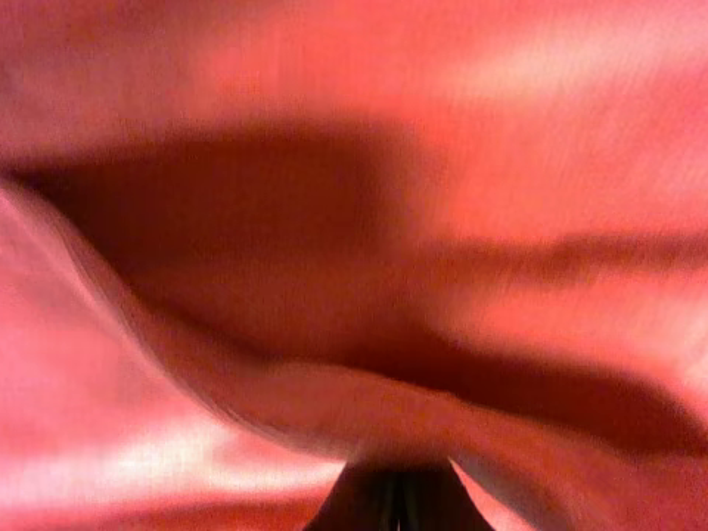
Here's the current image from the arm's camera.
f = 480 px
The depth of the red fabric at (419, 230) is 10.0 centimetres.
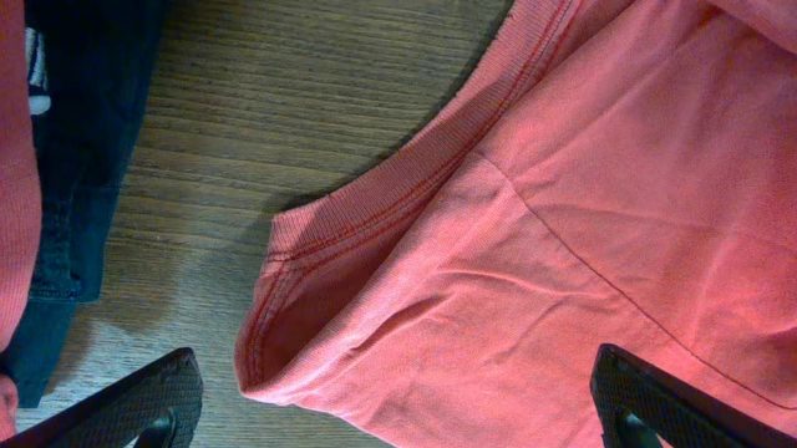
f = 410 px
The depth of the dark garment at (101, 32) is 11.1 centimetres.
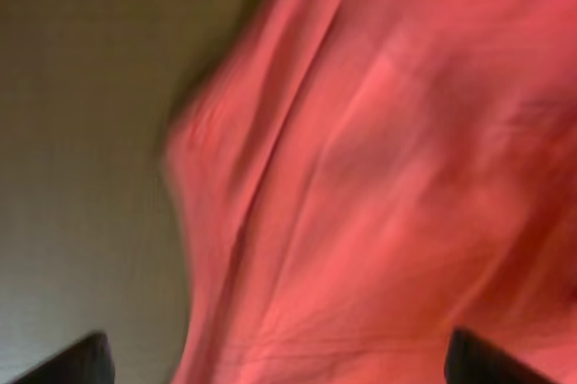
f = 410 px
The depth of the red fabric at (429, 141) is 23.2 centimetres.
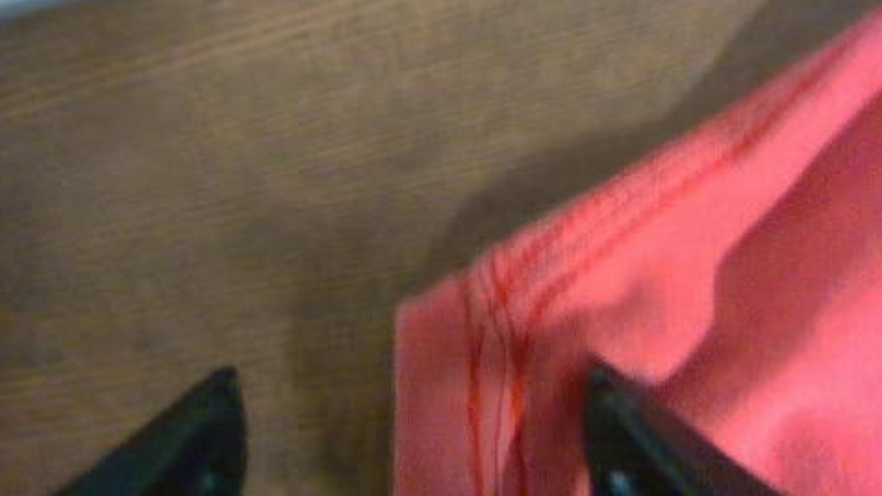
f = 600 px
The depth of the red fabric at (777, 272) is 9.4 centimetres.
